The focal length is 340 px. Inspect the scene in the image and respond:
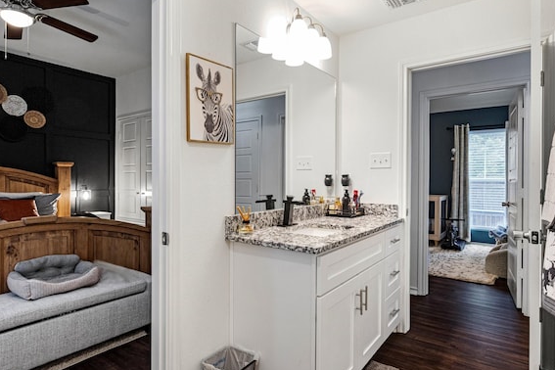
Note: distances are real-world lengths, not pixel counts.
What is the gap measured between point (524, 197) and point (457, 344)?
59.6 inches

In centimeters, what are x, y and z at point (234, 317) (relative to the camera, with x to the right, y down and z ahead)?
(-23, 72, 184)

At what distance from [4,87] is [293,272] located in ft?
14.2

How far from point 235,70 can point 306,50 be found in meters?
0.70

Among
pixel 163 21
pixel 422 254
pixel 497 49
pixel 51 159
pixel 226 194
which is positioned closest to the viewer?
pixel 163 21

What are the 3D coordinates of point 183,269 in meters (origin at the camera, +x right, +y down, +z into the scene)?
(-0.45, 0.40, 1.61)

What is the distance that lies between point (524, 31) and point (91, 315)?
11.2ft

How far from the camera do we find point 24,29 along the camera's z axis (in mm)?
3468

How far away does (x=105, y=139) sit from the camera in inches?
194

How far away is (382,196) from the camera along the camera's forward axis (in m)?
2.73

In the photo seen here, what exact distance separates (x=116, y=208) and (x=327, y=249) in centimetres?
447

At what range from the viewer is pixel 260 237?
1.74m

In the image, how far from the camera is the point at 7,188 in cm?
390

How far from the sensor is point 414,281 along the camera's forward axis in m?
3.48

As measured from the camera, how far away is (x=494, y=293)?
11.5ft

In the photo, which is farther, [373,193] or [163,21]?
[373,193]

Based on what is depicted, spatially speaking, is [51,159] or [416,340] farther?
[51,159]

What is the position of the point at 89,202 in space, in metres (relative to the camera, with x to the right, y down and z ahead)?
(-2.65, 0.24, 4.78)

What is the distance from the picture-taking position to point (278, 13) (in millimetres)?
2222

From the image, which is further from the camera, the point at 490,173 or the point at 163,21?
the point at 490,173

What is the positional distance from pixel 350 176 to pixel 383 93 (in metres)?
0.72

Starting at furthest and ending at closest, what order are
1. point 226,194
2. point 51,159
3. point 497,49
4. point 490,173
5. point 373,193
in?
point 490,173
point 51,159
point 373,193
point 497,49
point 226,194

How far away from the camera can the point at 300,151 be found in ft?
8.57
